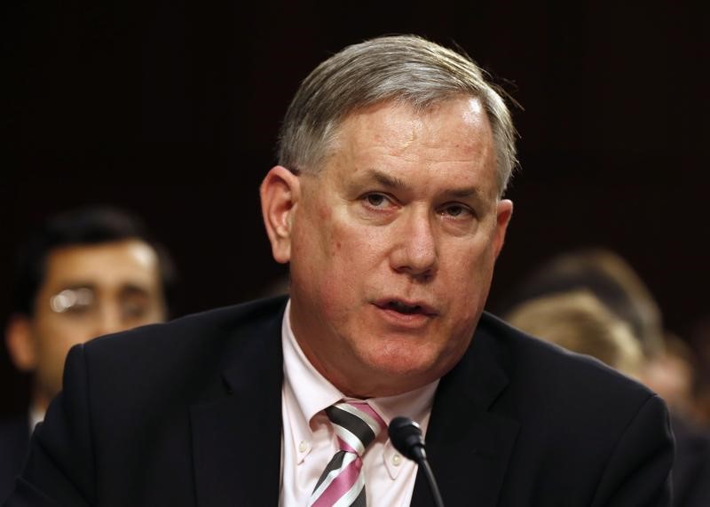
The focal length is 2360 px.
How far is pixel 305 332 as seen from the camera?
181 inches

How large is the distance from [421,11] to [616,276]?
5640mm

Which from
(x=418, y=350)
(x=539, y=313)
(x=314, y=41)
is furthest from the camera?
(x=314, y=41)

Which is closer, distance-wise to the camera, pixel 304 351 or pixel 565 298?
pixel 304 351

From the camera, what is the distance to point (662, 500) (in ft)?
14.2

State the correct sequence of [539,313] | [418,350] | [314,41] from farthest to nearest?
[314,41] > [539,313] > [418,350]

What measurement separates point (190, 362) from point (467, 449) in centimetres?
62

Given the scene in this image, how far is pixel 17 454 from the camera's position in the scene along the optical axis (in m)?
7.00

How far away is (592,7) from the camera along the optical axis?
45.4 ft

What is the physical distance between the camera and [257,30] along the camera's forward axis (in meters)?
13.7

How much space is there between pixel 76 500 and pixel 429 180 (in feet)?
2.90

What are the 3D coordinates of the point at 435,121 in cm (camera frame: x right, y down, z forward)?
(14, -23, 419)

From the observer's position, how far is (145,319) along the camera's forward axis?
7086 mm

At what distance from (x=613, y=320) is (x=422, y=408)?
245 centimetres

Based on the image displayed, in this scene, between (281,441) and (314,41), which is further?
(314,41)

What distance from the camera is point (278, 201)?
15.0 feet

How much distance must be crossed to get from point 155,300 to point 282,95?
21.7ft

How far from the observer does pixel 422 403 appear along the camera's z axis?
465 cm

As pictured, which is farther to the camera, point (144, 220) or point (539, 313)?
point (144, 220)

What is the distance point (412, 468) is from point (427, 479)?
0.83 m

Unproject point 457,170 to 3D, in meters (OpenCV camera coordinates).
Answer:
(0.18, -0.15, 4.18)

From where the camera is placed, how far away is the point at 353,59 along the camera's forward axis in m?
4.35

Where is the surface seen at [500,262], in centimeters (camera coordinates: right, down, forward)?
(88, 5, 1427)
